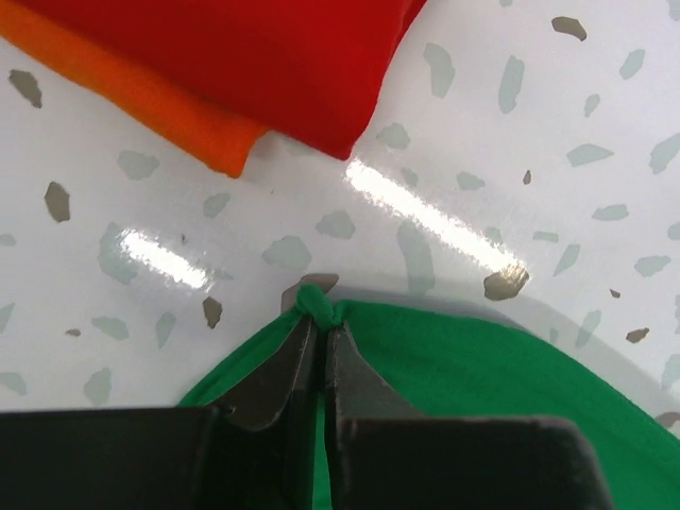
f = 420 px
The distance from the camera to the point at (311, 79) comes out to ten centimetres.
In the depth comparison of the point at (262, 98) and the point at (498, 206), the closer one is the point at (262, 98).
The straight-line distance between the point at (149, 400) and the pinched green cloth at pixel (320, 306) is eight centimetres.
The scene depth at the pinched green cloth at pixel (320, 306) is fifteen centimetres.
Along the camera's viewing axis, the point at (149, 400) is sixteen centimetres out.
From where the picture was taken, the point at (545, 106) is about fifteen centimetres away.
